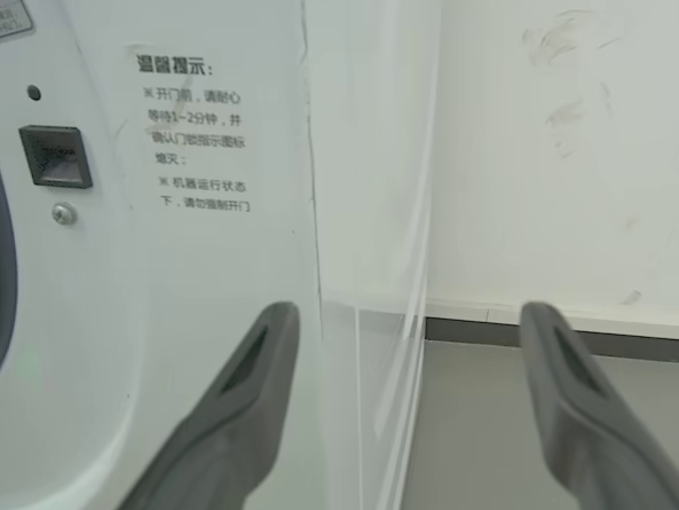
The point at x=30, y=151 vs the point at x=372, y=12: is the first one farther from the camera?
=> No
Of the point at x=601, y=78 and the point at x=29, y=491, which has the smaller depth?
=> The point at x=29, y=491
Out of the point at x=529, y=492 and the point at x=597, y=495, which is closer in?
=> The point at x=597, y=495
i need the depth for the point at x=521, y=30
[centimeters]
=> Approx. 71.2 centimetres
Could you tell me how far apart the point at x=29, y=491 and the point at x=30, y=151 really are (centimeters)?
=> Approx. 20.9 centimetres
